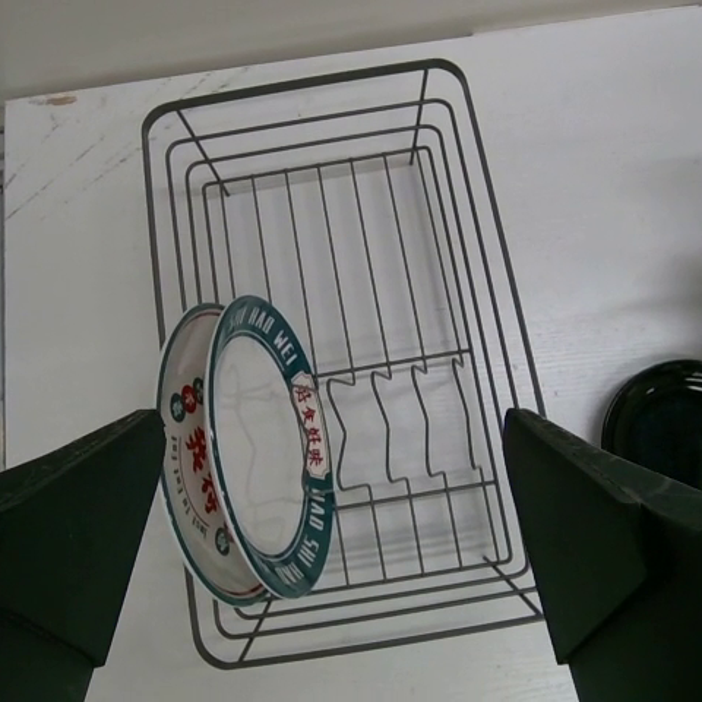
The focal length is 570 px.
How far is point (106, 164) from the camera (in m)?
0.546
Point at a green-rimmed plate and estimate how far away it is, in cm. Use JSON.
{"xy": [266, 432], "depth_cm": 45.5}
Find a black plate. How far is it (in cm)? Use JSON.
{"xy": [683, 420], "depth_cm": 47.3}
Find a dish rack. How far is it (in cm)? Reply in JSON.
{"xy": [328, 196], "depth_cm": 52.9}
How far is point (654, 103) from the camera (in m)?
0.537
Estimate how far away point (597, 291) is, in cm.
50.5
